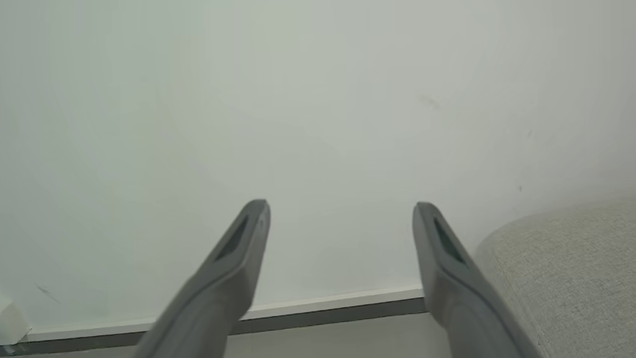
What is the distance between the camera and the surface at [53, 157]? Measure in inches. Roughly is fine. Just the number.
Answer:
28
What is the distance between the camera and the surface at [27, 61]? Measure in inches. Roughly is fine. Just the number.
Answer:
25
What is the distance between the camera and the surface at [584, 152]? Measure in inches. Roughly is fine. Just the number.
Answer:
23
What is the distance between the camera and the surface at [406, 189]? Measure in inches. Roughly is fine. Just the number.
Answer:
26
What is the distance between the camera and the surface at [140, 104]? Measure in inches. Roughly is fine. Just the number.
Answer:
26
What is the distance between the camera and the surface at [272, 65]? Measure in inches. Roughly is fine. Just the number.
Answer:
24
